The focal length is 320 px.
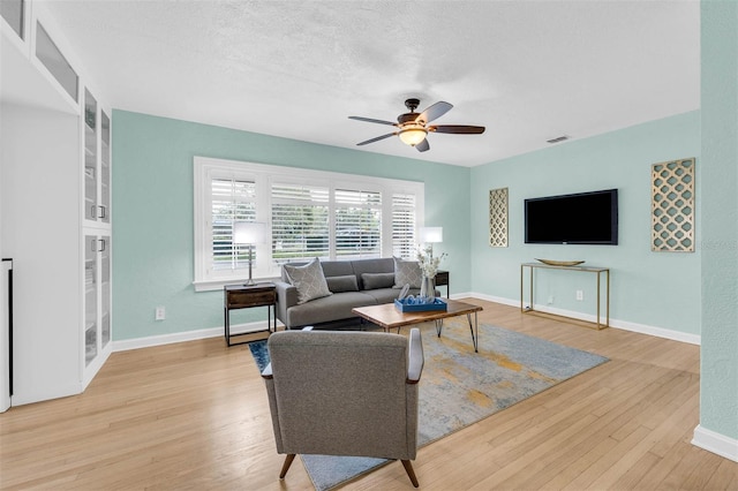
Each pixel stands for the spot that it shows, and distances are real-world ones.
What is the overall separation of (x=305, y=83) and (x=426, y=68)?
3.50 ft

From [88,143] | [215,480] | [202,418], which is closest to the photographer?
[215,480]

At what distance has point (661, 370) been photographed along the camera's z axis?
9.37 feet

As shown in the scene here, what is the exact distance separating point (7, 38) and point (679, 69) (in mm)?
4479

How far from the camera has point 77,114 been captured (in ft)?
8.14

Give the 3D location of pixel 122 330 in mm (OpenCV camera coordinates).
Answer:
(-2638, 908, 3471)

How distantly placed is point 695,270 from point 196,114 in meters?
5.78

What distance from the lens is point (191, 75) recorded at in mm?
2742

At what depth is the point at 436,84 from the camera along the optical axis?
9.53 feet

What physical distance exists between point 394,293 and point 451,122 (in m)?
2.22

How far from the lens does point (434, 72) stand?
2.68 meters

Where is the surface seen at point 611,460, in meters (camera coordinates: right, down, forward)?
(1.30, 1.15, 1.74)

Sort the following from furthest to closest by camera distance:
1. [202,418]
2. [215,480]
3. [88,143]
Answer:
[88,143] → [202,418] → [215,480]

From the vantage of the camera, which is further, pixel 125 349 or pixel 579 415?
pixel 125 349

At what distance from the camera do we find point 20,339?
2342mm

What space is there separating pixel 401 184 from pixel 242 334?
3.34 meters

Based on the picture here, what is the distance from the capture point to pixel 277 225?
4359mm

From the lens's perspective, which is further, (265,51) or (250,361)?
(250,361)

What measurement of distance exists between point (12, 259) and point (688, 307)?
6.29 metres

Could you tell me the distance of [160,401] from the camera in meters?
2.40

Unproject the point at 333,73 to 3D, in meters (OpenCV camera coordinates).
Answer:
(-0.29, -1.44, 2.70)

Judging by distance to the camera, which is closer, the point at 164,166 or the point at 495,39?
the point at 495,39

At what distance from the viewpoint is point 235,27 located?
2117 mm
